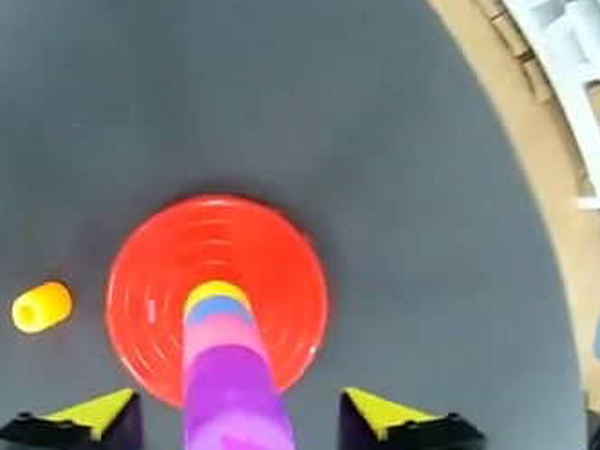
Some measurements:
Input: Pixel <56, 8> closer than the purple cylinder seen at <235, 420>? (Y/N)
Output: N
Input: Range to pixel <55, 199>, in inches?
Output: 10.2 in
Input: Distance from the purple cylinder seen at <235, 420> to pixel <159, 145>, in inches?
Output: 9.6 in
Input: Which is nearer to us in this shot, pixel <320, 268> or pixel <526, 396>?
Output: Pixel <320, 268>
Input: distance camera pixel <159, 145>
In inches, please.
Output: 11.0 in
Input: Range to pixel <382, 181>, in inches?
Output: 12.7 in
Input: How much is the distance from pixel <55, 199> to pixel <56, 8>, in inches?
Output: 7.2 in
